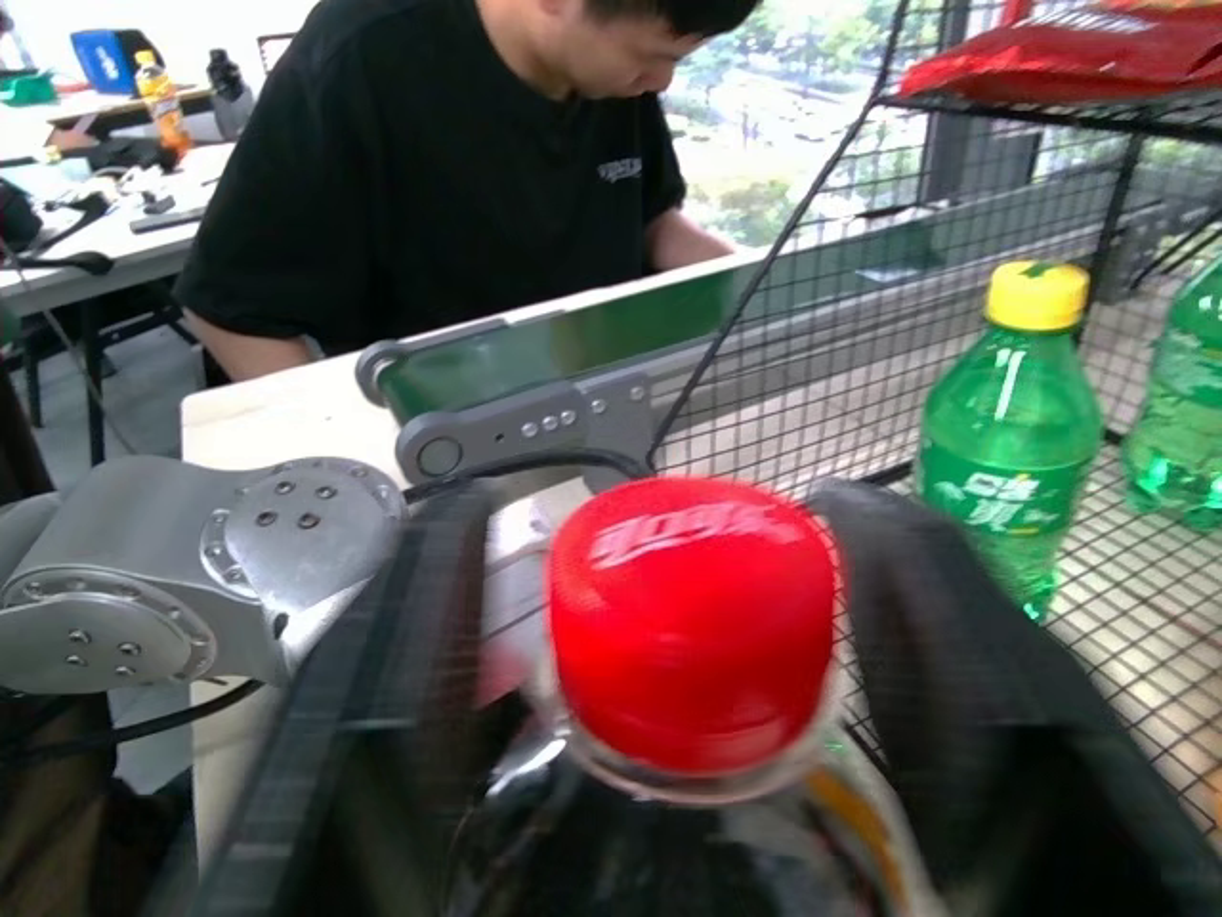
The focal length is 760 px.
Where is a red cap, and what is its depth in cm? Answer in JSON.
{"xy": [692, 614], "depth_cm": 7.0}
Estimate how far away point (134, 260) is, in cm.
103.5
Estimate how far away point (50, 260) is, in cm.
100.5
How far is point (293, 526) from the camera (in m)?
0.21
